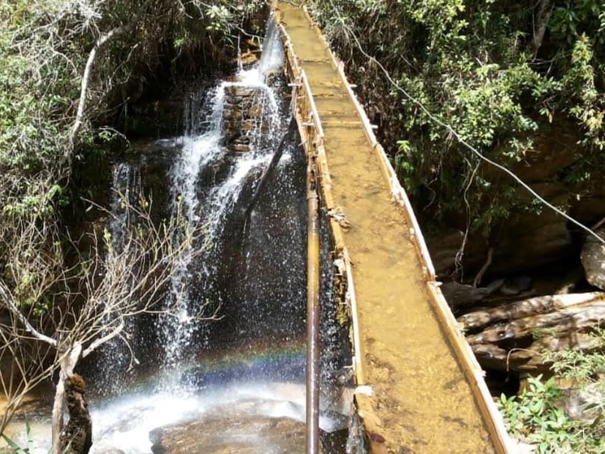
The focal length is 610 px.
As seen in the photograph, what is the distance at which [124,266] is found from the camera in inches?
220

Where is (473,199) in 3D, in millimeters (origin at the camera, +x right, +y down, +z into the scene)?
(2281, -382, 8333)

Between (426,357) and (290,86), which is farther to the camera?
(290,86)

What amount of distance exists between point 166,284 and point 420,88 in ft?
13.8

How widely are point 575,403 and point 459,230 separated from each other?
3410 mm

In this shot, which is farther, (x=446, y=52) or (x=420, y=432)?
(x=446, y=52)

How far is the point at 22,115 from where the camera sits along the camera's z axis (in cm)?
693

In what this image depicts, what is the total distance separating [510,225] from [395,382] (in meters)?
5.23

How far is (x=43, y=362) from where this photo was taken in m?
7.86

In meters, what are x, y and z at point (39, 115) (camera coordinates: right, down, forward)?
(-3.20, -1.35, 7.09)

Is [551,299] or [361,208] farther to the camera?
[551,299]

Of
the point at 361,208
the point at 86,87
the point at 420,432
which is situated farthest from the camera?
the point at 86,87

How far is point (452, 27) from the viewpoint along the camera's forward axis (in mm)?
7500

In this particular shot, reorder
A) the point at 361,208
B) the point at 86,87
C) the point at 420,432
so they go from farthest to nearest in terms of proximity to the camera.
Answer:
the point at 86,87
the point at 361,208
the point at 420,432

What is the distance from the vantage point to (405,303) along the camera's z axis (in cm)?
491

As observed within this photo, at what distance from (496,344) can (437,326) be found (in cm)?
321

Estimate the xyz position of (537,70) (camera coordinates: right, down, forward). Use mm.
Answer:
(3056, -2054, 8086)

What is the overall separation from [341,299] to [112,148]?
5.10 metres

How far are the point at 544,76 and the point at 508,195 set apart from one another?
1.54m

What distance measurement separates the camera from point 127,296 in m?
5.98

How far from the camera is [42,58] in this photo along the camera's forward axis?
732 cm

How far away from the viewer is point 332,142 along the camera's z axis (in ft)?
22.4

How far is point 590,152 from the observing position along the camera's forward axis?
807cm
